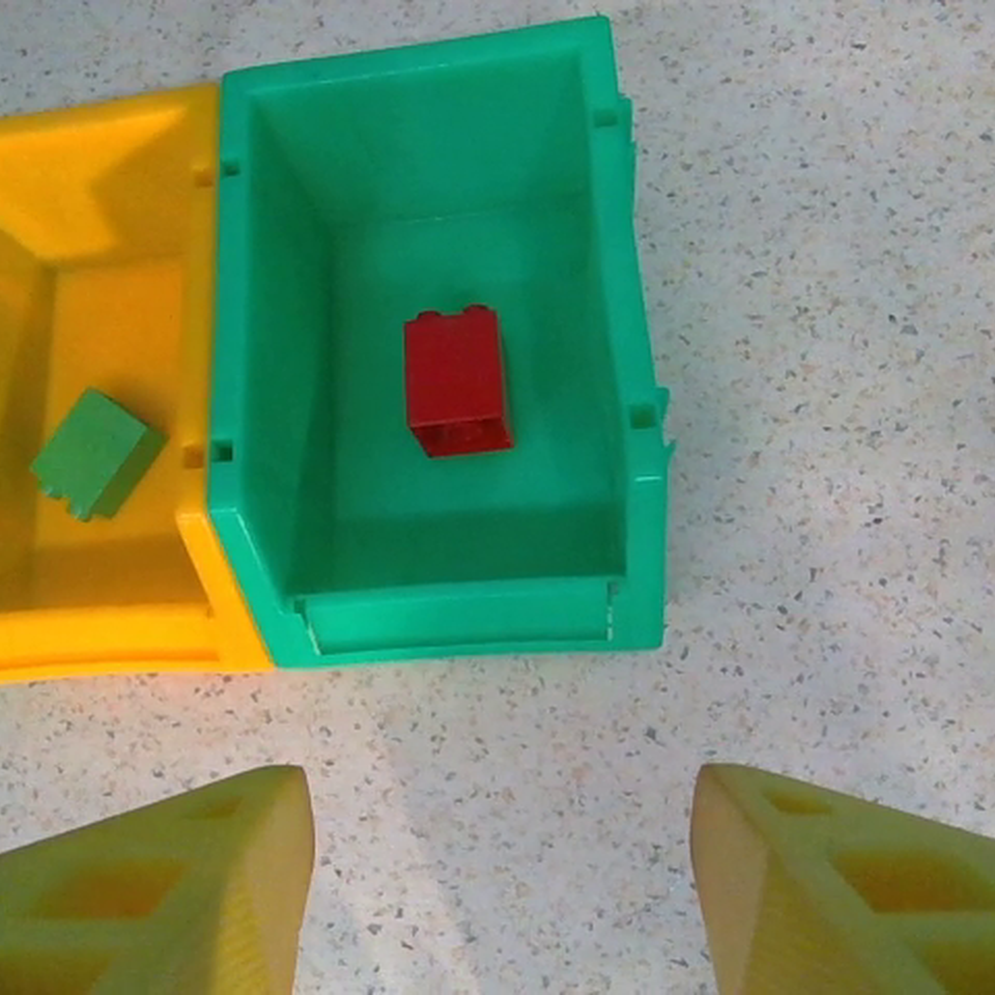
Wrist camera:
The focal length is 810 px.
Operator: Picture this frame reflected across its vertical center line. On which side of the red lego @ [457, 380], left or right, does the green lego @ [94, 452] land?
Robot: right
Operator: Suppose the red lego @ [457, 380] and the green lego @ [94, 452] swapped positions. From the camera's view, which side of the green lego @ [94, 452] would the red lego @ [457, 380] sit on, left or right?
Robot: left
